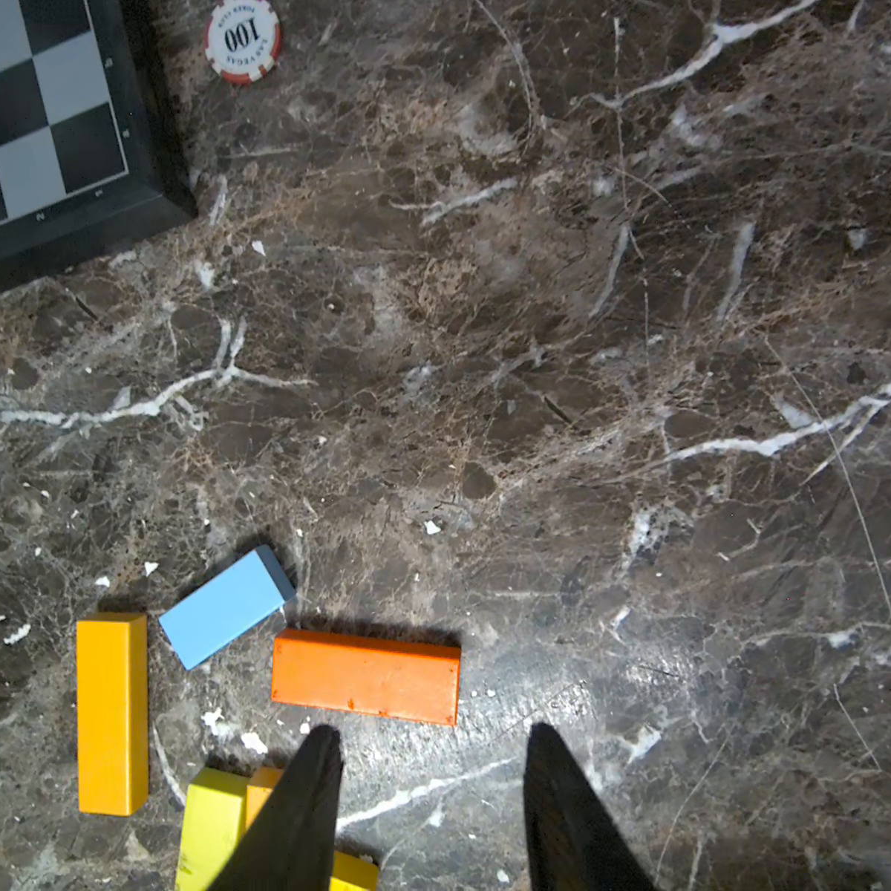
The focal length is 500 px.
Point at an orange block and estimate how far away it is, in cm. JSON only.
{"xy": [366, 677], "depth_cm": 23.0}
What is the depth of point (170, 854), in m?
0.257
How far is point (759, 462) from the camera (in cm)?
22.2
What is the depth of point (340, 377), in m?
0.244
